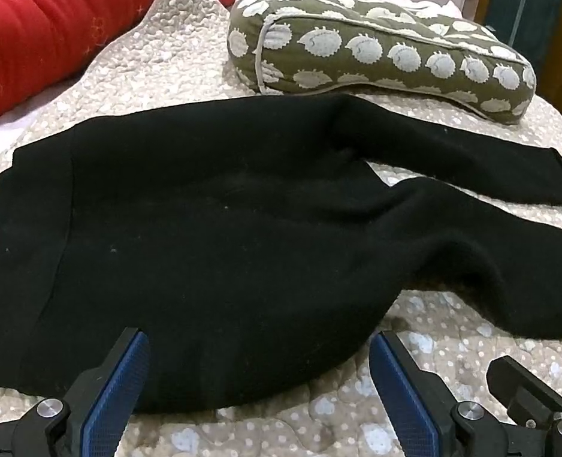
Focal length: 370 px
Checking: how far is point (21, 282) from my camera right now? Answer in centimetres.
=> 17.3 centimetres.
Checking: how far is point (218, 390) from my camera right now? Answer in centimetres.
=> 15.1 centimetres.
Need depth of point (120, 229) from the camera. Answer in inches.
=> 8.5 inches.
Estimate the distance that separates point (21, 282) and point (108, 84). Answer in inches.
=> 11.8 inches.
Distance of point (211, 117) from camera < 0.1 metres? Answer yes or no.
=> No.
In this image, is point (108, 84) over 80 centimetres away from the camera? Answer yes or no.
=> No.
